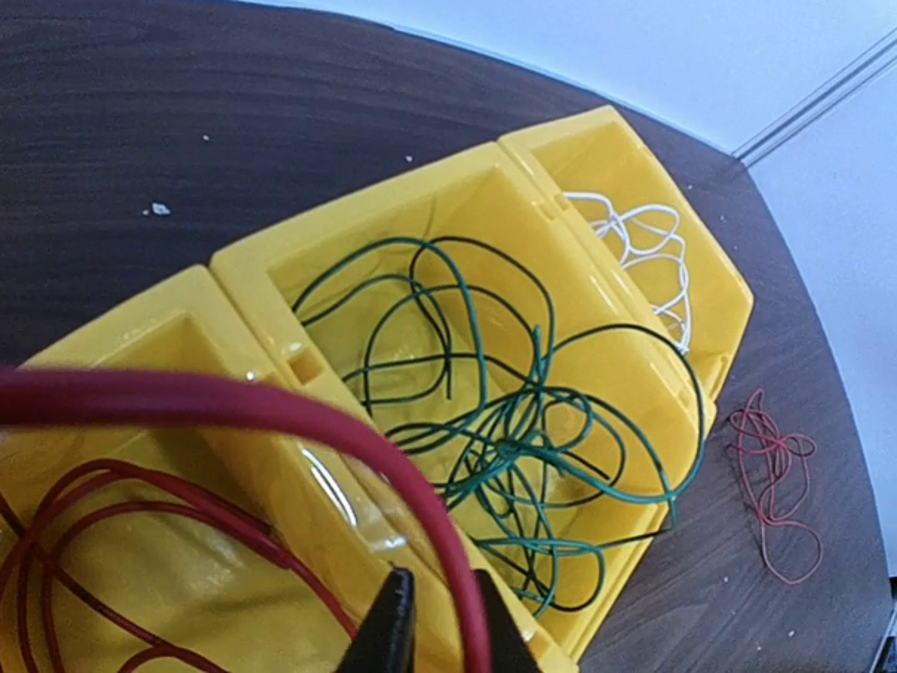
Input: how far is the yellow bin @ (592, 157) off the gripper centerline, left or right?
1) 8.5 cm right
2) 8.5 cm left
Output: 1)
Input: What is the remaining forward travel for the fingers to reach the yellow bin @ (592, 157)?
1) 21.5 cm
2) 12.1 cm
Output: 1)
